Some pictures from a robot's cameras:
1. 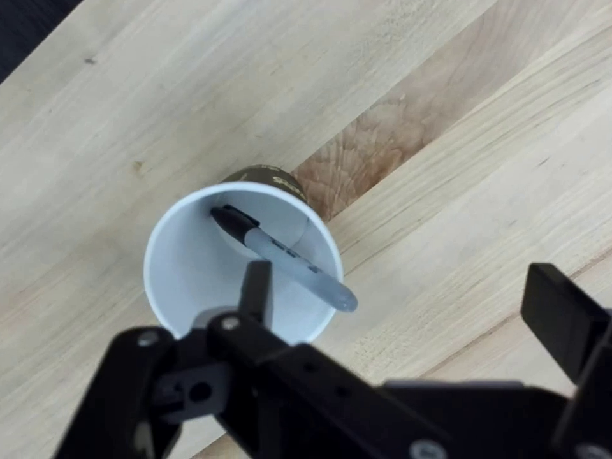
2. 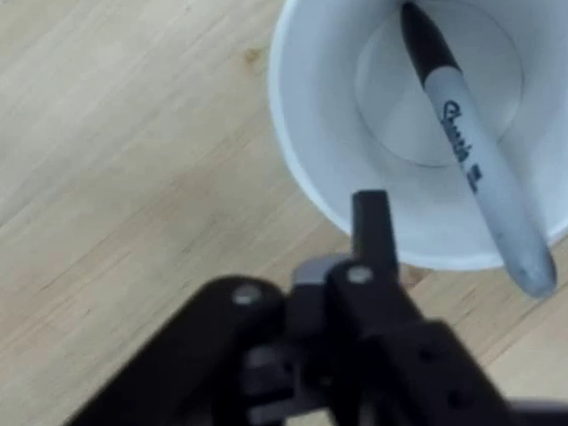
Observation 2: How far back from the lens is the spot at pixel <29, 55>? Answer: 30.0 cm
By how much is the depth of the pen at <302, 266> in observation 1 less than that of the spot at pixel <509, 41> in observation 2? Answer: 3.5 cm
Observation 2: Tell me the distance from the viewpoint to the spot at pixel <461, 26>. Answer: 25.5 cm
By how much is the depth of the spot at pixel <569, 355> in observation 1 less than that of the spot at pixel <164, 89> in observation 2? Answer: 16.2 cm
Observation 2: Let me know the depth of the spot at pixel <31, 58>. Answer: 30.0 cm
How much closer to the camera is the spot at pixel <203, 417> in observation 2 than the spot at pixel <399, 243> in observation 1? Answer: 22.2 cm
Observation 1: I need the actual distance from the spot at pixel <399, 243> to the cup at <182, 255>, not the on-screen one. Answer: 15.1 cm
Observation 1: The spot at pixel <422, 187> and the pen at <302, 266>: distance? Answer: 13.0 cm
